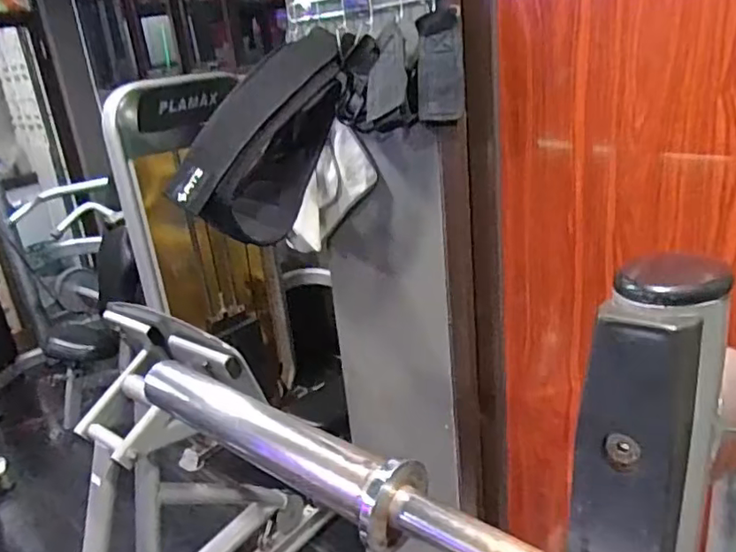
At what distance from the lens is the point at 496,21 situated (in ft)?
3.06

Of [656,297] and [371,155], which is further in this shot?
[371,155]

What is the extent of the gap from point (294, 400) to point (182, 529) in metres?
0.93

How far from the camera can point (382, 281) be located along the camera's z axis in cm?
123.2

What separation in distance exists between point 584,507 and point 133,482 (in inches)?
53.37

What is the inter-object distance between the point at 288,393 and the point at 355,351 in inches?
55.43

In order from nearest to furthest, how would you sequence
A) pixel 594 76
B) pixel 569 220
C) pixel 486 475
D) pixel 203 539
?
pixel 594 76
pixel 569 220
pixel 486 475
pixel 203 539

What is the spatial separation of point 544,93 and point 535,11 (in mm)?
118

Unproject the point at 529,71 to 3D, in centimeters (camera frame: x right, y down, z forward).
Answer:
(24.6, -31.4, 91.7)

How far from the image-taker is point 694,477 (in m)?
0.38

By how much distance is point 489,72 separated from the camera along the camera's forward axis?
0.97 meters

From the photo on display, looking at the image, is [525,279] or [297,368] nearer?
[525,279]

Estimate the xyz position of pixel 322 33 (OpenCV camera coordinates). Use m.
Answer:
(-0.082, -0.429, 1.040)

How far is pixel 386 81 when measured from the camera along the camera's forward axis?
89.5 centimetres

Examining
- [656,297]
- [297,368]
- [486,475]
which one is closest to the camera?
[656,297]

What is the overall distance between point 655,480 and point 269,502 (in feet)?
5.36

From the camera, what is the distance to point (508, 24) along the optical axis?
91.9cm

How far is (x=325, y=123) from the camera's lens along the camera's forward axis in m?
1.13

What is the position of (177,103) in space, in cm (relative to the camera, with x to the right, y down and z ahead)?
(-64.9, -58.3, 197.4)

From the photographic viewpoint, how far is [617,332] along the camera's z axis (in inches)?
12.08

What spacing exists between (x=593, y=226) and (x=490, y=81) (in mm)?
287

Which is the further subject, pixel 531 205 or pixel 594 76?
pixel 531 205

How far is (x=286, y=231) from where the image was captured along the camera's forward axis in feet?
3.81
